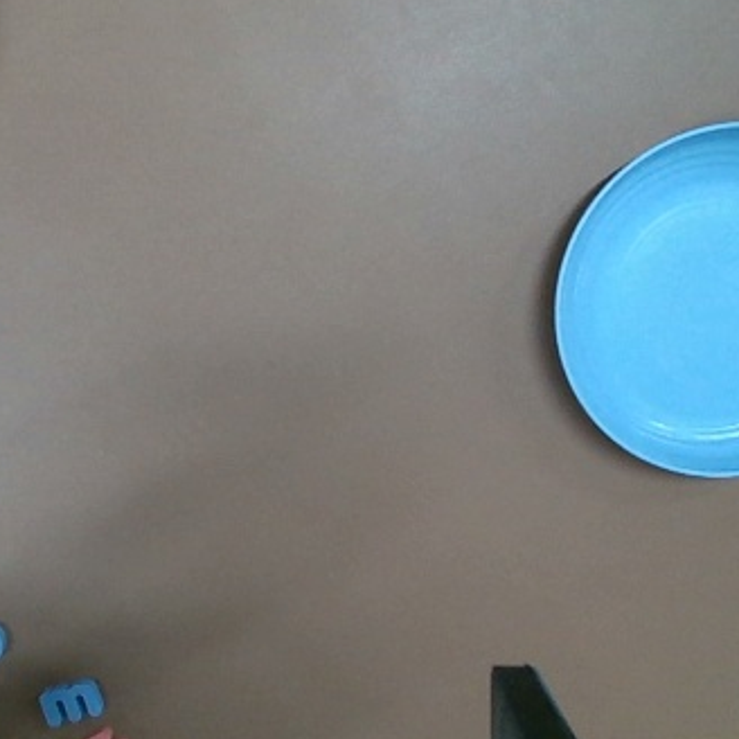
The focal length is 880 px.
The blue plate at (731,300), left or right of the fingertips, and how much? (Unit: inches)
It's 10.5 inches to the right.
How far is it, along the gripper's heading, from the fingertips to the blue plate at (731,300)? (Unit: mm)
Around 342 millimeters forward.
